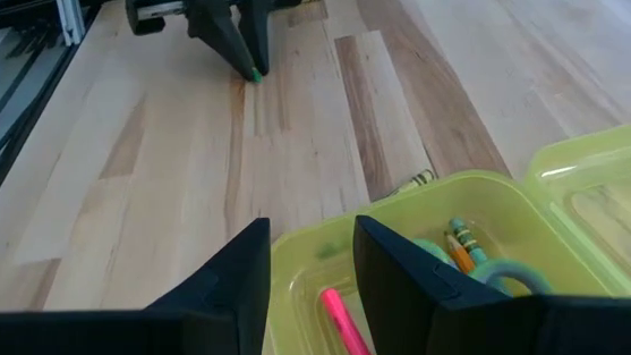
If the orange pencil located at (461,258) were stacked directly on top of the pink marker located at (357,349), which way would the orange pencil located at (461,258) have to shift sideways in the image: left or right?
Left.

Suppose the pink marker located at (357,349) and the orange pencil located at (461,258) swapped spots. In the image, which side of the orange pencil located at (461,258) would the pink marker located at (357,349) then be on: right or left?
Right.

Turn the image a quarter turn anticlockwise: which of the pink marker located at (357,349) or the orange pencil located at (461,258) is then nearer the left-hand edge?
The orange pencil.

